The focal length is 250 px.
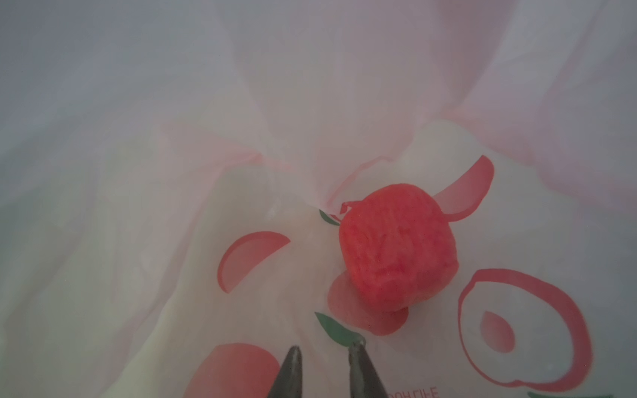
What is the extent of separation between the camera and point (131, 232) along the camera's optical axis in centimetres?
22.6

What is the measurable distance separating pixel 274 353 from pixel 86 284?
0.162 m

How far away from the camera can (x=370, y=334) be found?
0.167 m

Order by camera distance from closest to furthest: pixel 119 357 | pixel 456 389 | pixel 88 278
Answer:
pixel 456 389 < pixel 119 357 < pixel 88 278

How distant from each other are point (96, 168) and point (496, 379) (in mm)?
383

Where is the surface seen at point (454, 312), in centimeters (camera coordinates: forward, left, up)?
(16.9, -9.5, -7.4)

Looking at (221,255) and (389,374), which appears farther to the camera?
(221,255)

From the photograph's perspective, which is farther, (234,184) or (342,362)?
(234,184)

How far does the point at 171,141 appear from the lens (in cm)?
28.3

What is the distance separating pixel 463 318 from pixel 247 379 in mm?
149

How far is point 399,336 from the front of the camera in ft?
0.543

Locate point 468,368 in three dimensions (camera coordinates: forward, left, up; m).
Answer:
(0.153, -0.096, -0.100)

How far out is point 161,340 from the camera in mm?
178

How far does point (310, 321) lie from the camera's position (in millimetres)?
175

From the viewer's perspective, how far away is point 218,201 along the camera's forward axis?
236 mm

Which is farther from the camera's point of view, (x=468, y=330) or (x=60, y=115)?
(x=60, y=115)

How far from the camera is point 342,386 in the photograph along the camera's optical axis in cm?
15.4

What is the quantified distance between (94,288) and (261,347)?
0.143 m

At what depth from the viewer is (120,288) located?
7.88 inches

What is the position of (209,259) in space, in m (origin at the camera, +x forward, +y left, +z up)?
(0.207, 0.088, -0.046)

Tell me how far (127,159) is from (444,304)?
0.325m

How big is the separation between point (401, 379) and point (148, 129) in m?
0.336

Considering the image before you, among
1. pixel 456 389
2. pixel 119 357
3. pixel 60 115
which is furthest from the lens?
pixel 60 115
